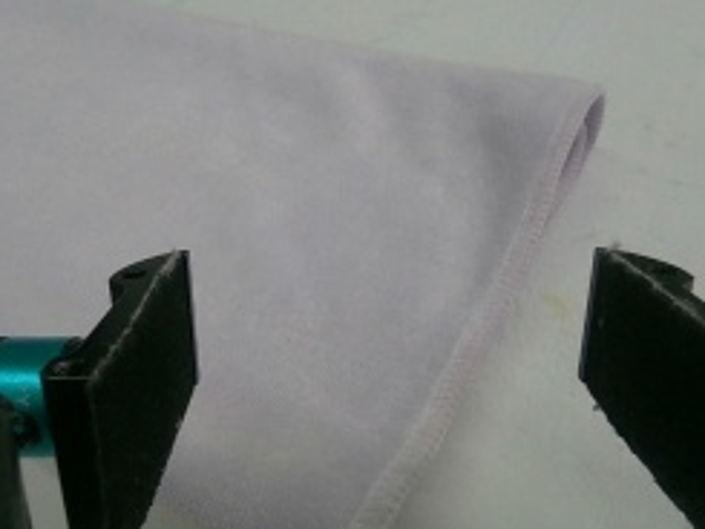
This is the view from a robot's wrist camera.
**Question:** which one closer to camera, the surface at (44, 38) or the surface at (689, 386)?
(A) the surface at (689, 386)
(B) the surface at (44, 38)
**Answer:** (A) the surface at (689, 386)

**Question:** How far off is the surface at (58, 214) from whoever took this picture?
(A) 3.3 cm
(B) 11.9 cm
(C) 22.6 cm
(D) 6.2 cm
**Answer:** (C) 22.6 cm

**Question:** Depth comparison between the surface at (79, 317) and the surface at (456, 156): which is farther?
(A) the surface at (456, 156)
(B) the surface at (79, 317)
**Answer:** (A) the surface at (456, 156)

